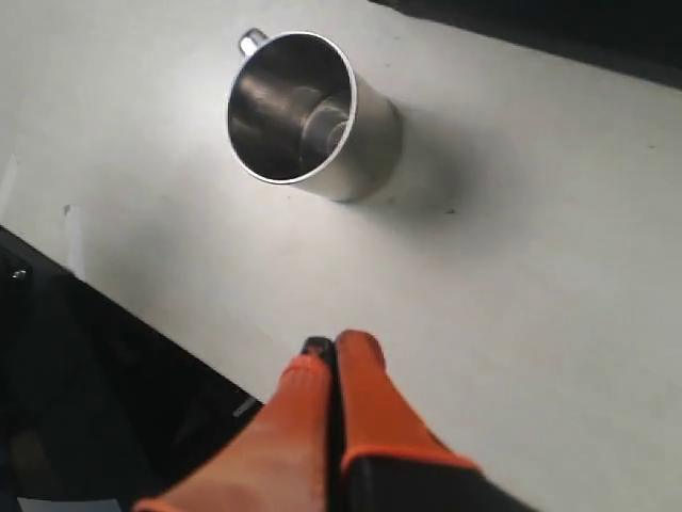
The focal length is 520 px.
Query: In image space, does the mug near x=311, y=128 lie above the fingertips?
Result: Yes.
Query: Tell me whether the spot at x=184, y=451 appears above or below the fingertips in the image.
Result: The spot at x=184, y=451 appears below the fingertips in the image.
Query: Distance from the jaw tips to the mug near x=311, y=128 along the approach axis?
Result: The fingertips would draw level with the mug near x=311, y=128 after a forward move of 0.273 m.
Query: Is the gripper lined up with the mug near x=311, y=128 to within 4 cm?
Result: yes
